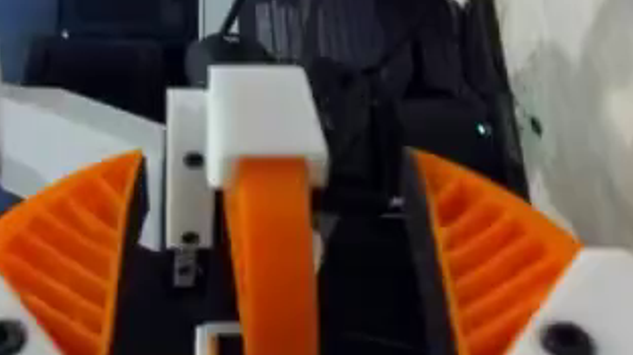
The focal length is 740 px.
Depth-wise, of pixel (250,323) and pixel (520,149), the nearer is pixel (250,323).
From where the picture was taken, the white block seen at (264,122) is about 23 cm away.
The distance between the lens and the orange wedge seen at (274,276) is 21 cm.
The estimated depth of pixel (374,167) from the camera is 43 cm.
From where the picture was taken, pixel (587,181) is about 37 cm away.
The camera depth at pixel (179,114) is 27 cm.
